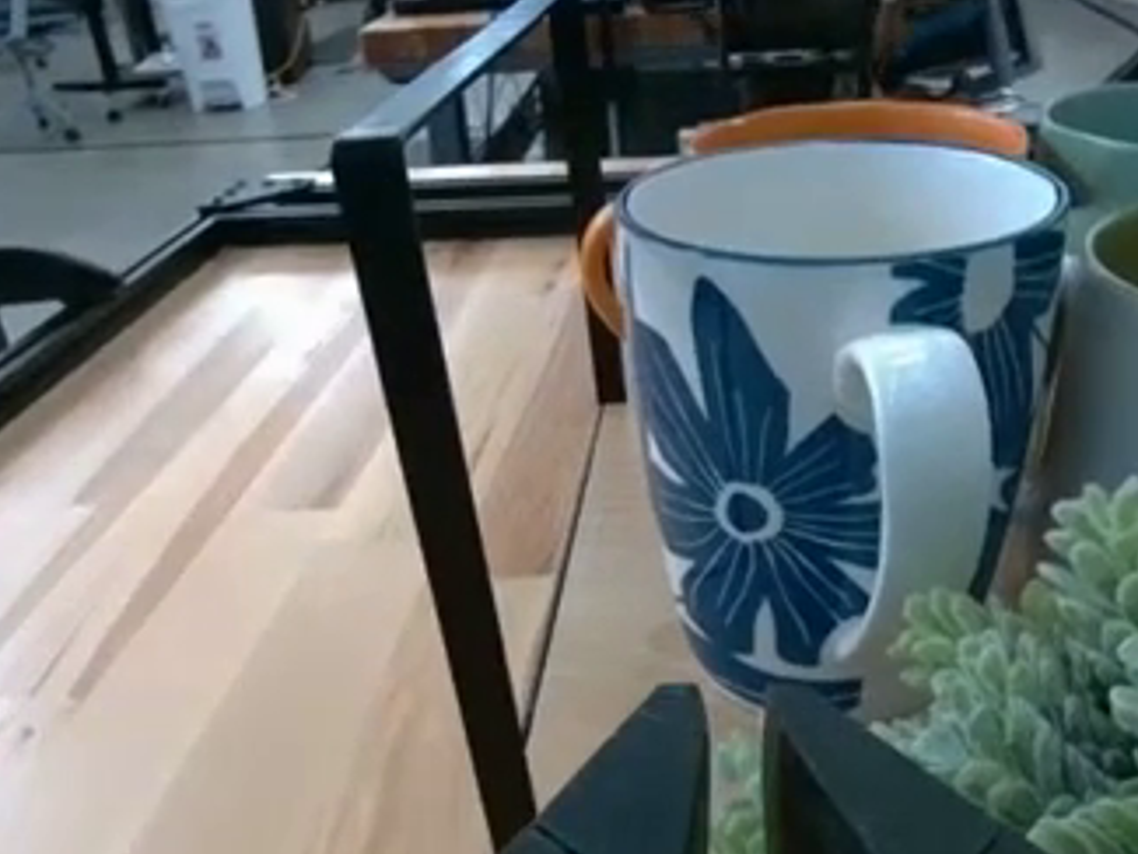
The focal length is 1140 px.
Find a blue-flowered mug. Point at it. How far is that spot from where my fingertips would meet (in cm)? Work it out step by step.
Where the fingertips would meet: pixel (746, 740), depth ≈ 11.0 cm
Blue-flowered mug: pixel (831, 267), depth ≈ 18.4 cm
Ahead = object depth - fingertip depth = 18.4 - 11.0 = 7.4 cm
Right of the fingertips ≈ 2.1 cm
Down from the fingertips ≈ -6.4 cm
Total distance = √(ahead² + right² + down²) = √(7.4² + 2.1² + (-6.4)²) = 10.0 cm
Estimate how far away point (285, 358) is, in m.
0.57
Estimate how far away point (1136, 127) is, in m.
0.33
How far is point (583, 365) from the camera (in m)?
0.54
